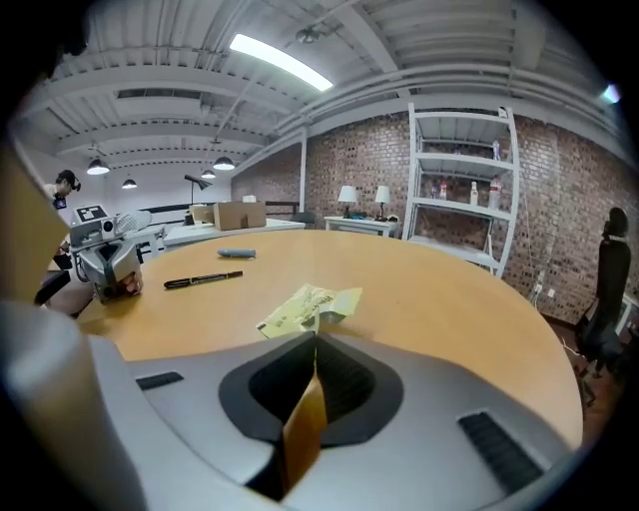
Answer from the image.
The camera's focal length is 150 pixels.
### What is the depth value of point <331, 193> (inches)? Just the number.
96.9

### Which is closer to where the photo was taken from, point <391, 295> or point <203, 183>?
point <391, 295>

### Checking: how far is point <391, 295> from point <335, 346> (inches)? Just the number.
7.0

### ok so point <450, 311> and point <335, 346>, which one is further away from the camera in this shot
point <450, 311>

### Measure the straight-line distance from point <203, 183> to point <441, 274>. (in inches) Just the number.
71.4

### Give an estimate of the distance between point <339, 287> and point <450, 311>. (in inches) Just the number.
7.2

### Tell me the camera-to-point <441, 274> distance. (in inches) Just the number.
11.9

